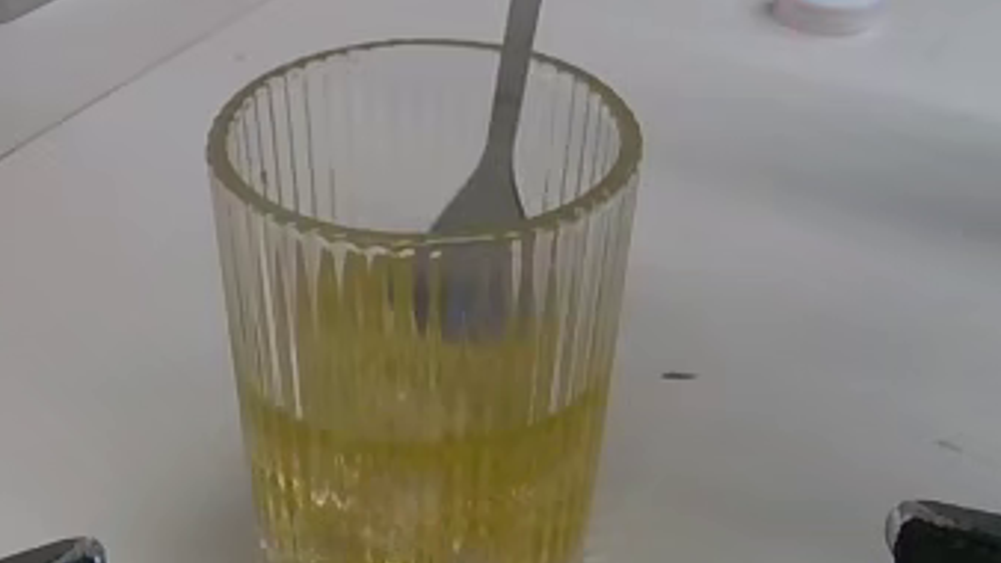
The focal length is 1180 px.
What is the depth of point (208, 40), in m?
0.436
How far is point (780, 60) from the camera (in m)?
0.408
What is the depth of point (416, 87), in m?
0.210
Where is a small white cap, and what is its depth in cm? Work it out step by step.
Position in the image: (818, 1)
Edge pixels: (774, 2), (884, 2)
Size in pixels = 884 − 774 = 110 px
Physical size ≈ 3.9 cm
Depth = focal length × physical size ÷ size in pixels = 1180 × 3.9 ÷ 110 = 41.8 cm
